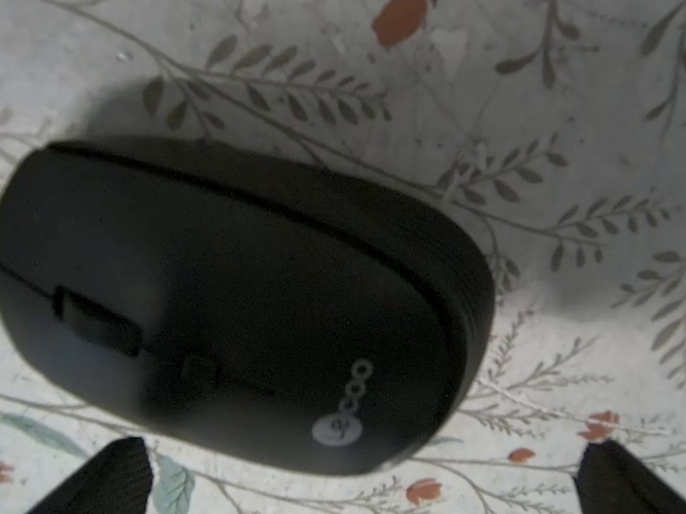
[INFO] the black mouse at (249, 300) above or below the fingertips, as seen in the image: Above
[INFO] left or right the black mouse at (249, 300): Left
